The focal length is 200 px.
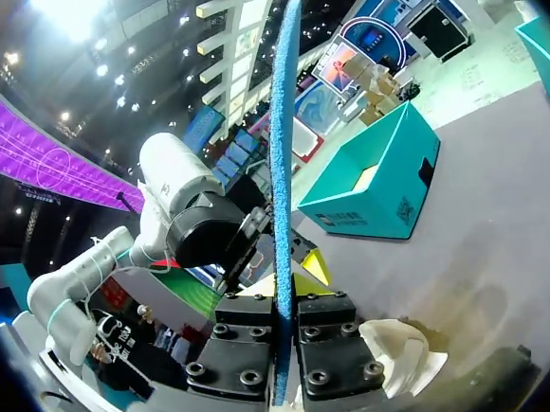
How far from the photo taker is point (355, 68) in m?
3.078

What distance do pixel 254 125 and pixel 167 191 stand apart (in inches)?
325.98

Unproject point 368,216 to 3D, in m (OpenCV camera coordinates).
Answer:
(0.180, 0.021, 0.359)

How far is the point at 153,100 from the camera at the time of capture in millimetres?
4906

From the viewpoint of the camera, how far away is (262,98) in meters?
7.948

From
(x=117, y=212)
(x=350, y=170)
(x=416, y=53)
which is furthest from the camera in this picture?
(x=117, y=212)

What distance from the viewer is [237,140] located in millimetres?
7622

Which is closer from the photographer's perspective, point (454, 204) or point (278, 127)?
point (278, 127)

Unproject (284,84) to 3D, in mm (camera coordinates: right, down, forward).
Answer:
(3, -46, 66)

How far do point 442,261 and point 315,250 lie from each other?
8.45 inches

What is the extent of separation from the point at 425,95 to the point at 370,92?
123.8 cm

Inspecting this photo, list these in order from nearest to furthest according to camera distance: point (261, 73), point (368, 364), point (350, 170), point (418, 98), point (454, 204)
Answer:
point (368, 364)
point (454, 204)
point (350, 170)
point (418, 98)
point (261, 73)

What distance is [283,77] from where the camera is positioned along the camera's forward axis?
0.065 meters

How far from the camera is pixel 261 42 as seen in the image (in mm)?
5872

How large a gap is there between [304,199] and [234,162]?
7271mm

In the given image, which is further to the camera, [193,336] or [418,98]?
[193,336]

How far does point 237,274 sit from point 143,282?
17.660 feet

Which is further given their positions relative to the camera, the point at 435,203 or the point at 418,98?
the point at 418,98

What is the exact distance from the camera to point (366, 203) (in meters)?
0.324

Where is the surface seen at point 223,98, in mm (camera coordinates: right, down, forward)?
(-2126, -4320, 7083)

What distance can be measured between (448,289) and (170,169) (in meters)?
0.428

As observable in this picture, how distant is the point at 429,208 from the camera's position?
12.10 inches

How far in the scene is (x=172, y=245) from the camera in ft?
0.594
